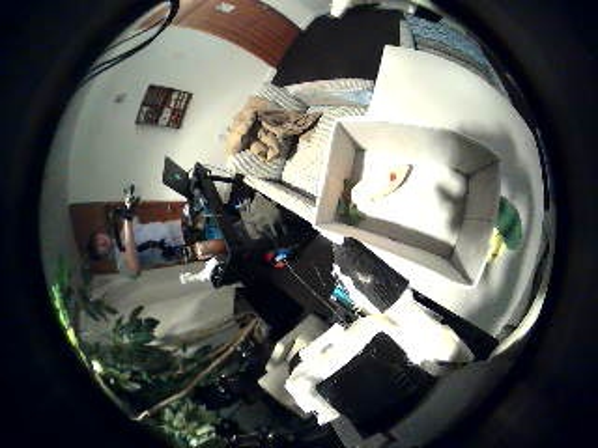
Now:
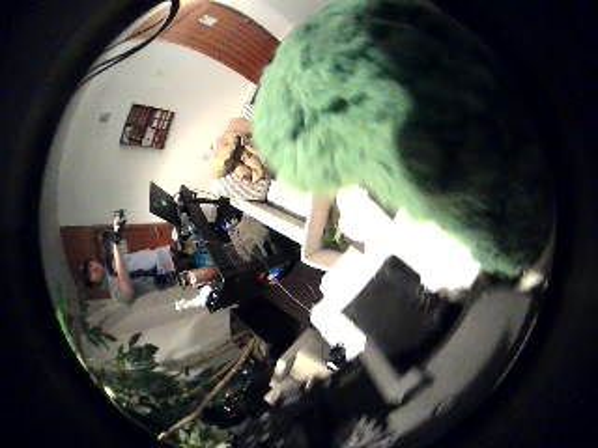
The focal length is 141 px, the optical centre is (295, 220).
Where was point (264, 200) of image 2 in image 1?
[278, 180]
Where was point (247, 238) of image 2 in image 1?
[259, 217]
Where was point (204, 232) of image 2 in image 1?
[216, 207]
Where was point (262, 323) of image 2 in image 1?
[265, 306]
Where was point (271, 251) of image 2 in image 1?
[282, 231]
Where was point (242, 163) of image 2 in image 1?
[258, 140]
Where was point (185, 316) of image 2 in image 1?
[190, 292]
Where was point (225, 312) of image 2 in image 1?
[229, 291]
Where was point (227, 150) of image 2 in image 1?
[243, 125]
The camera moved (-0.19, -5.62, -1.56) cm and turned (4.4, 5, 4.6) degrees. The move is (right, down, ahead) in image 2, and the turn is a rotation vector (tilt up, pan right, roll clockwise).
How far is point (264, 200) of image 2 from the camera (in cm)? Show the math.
Match in image 1: (278, 180)
Lens distortion: small
Corrected for the turn = (278, 180) rotated by (-4.4, -5, -4.6) degrees = (263, 193)
Parallax in y = 193 - 200 = -7 px, too small to triangulate
Depth: about 108.7 cm
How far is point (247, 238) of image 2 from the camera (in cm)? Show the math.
Match in image 1: (259, 217)
Lens distortion: small
Corrected for the turn = (259, 217) rotated by (-4.4, -5, -4.6) degrees = (246, 231)
Parallax in y = 231 - 238 = -7 px, too small to triangulate
Depth: about 122.1 cm
